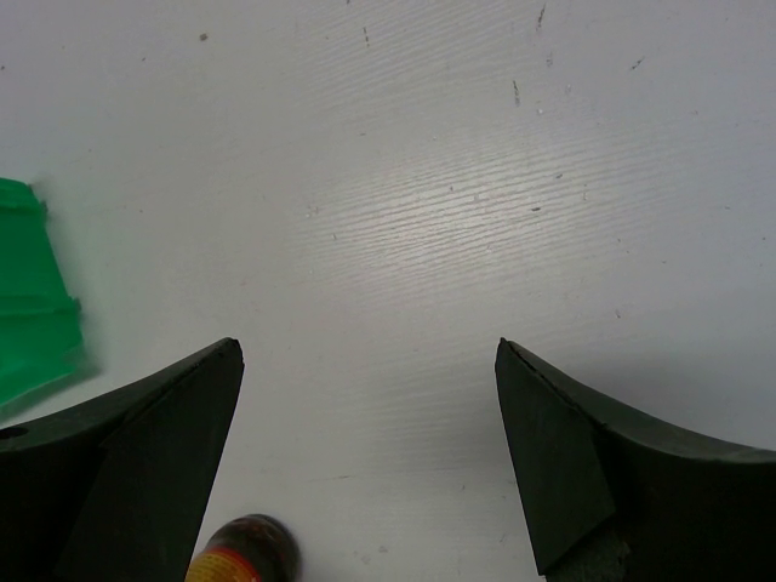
### I need to line up with the green tray at (41, 342). How far sideways in cm? Tell me briefly.
Best guess: 25.3 cm left.

### Please find the distance between the dark brown bottle at (255, 548) and the gripper's fingertips. Measure in cm. Tell me briefly.
About 23.1 cm.

### Question for the scene: gripper goes 20 cm ahead in its facing direction — is the green tray at (41, 342) still beyond it? (Y/N)
N

